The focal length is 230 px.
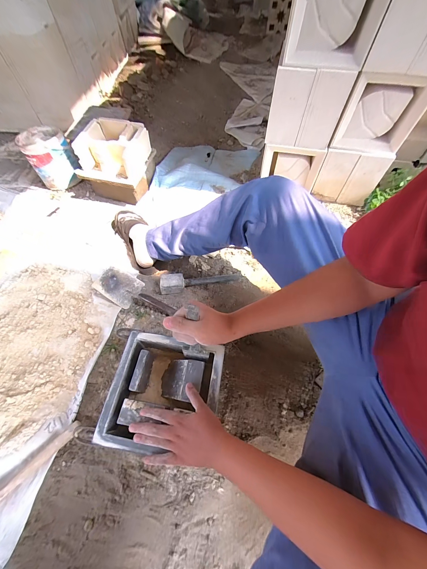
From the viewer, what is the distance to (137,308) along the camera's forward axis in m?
0.74

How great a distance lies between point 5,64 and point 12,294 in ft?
3.35

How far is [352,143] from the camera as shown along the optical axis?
77.7 centimetres

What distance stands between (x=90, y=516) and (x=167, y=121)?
1564mm

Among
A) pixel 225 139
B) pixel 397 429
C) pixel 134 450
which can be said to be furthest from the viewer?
pixel 225 139

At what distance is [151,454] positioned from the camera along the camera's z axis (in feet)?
1.50

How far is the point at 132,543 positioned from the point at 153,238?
0.74 metres

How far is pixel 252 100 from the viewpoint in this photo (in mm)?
1359

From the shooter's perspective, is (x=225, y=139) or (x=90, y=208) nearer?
(x=90, y=208)

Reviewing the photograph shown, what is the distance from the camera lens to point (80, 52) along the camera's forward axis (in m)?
1.11

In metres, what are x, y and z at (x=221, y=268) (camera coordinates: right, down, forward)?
(0.028, -0.057, 0.820)

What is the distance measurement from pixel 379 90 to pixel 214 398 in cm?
93.6

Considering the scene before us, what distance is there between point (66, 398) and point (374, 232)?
0.77m

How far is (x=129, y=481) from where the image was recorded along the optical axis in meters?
0.53

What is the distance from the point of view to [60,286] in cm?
76.0

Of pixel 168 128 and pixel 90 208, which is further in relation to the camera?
pixel 168 128

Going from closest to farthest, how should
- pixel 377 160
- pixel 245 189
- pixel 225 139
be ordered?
pixel 245 189 < pixel 377 160 < pixel 225 139

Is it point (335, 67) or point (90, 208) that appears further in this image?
point (90, 208)

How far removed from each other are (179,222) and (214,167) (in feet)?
1.83

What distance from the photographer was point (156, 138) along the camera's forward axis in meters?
1.19

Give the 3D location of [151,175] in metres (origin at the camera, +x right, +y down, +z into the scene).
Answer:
(-0.266, -0.463, 0.977)

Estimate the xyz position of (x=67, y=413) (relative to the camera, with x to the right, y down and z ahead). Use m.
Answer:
(-0.378, 0.333, 0.589)

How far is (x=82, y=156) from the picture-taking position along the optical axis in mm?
851
